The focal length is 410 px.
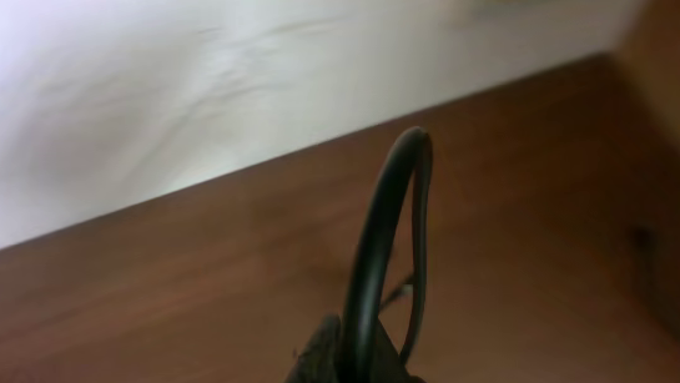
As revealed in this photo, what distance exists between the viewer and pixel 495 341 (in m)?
0.402

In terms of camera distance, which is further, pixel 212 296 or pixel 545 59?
pixel 545 59

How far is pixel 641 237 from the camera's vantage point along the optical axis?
0.419 meters

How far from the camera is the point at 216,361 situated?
43.4 centimetres

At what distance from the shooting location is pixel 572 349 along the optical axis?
0.389 meters

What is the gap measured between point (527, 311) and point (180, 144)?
0.405 m

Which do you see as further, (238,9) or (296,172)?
(296,172)

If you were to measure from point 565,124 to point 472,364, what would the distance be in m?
0.306

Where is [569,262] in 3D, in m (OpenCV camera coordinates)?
(0.245, 0.076, 0.420)

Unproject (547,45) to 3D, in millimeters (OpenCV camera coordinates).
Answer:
(248, -175, 472)

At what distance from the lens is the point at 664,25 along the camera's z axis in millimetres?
430

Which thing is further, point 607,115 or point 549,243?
point 607,115

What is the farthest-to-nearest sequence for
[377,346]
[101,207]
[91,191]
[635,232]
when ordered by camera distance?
[101,207], [91,191], [635,232], [377,346]

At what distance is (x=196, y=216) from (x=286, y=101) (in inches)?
7.43

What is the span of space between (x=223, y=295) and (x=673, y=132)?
55.4 cm

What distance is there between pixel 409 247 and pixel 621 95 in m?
0.331

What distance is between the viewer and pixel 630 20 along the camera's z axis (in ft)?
1.534

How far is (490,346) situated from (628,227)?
0.200 meters

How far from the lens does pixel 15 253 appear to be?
0.520 metres

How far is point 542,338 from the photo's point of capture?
1.300ft

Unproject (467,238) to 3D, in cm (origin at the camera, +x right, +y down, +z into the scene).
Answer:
(14.2, 5.3, 44.6)

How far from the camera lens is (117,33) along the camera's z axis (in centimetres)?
30.2

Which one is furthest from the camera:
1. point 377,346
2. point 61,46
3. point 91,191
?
point 91,191
